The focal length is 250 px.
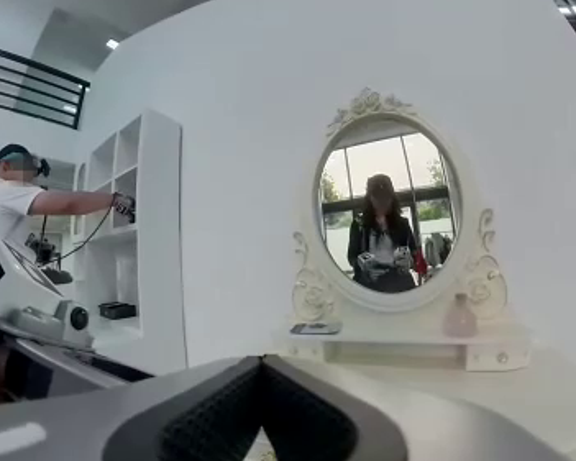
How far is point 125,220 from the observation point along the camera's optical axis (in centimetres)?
114.5

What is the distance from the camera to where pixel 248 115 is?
103.9 cm

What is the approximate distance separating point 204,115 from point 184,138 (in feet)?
0.60

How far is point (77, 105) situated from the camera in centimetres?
254.6

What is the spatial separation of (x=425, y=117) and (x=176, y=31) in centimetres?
192.7

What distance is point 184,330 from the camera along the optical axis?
45.94 inches

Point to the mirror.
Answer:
(386, 209)

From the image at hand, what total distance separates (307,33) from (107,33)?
395.3 centimetres

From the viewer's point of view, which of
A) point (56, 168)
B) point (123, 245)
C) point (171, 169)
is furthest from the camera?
point (56, 168)

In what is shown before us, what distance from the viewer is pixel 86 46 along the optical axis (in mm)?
2487

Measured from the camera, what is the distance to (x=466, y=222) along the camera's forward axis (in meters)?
0.62

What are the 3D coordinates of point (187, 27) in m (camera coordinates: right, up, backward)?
(-0.702, 1.511, -1.432)

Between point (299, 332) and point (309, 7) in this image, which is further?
point (309, 7)

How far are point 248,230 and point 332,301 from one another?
0.43 meters

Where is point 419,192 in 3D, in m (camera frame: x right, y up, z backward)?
(0.406, 0.116, -0.725)

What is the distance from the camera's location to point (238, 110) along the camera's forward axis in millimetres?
1077

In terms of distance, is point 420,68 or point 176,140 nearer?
point 420,68

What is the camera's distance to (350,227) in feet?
2.66
